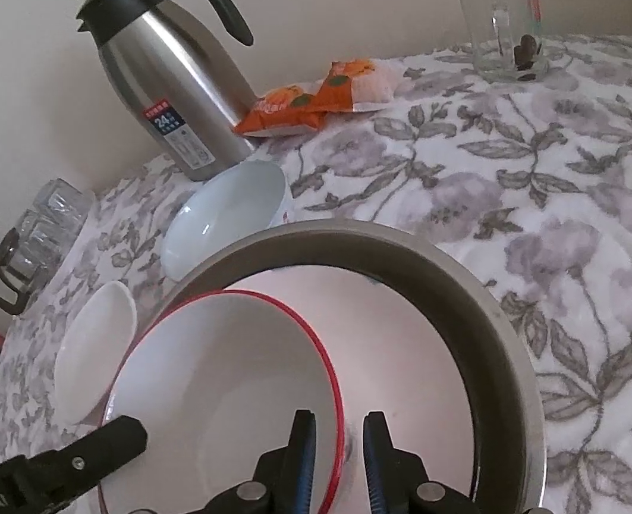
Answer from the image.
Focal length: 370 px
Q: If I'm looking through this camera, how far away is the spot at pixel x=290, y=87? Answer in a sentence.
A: The spot at pixel x=290, y=87 lies at roughly 0.388 m from the camera.
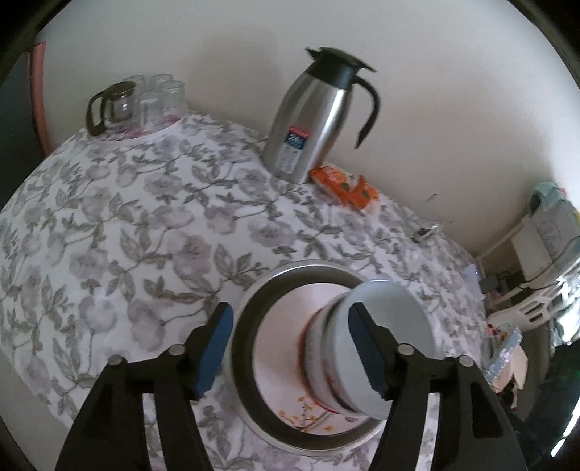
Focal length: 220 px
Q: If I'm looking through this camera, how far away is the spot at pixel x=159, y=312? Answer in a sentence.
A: The spot at pixel x=159, y=312 lies at roughly 0.230 m from the camera.
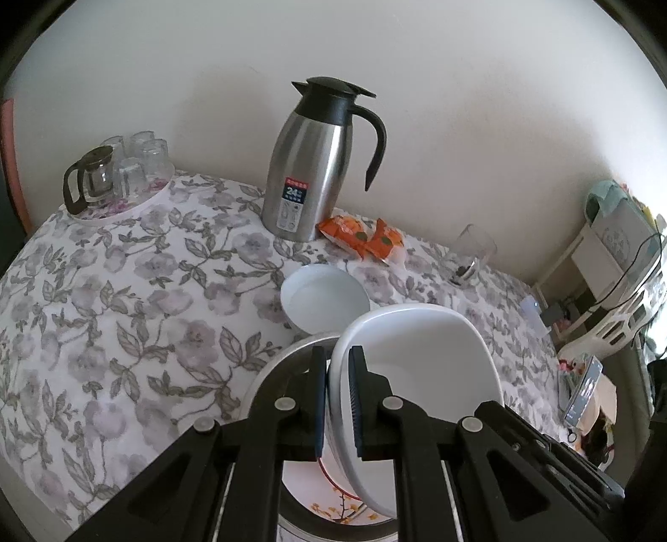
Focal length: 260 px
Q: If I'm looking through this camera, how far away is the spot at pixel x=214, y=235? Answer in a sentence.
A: The spot at pixel x=214, y=235 lies at roughly 0.406 m from the camera.
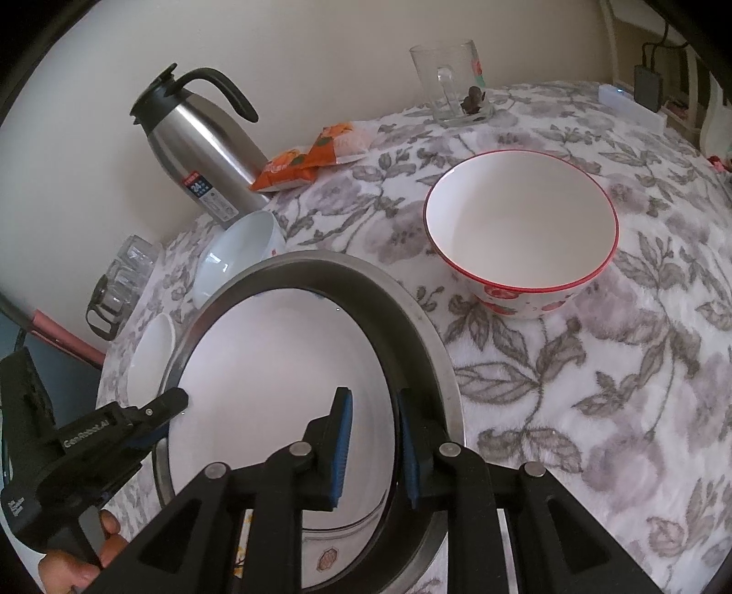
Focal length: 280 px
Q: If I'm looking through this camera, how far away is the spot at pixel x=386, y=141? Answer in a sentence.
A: The spot at pixel x=386, y=141 lies at roughly 0.317 m from the camera.
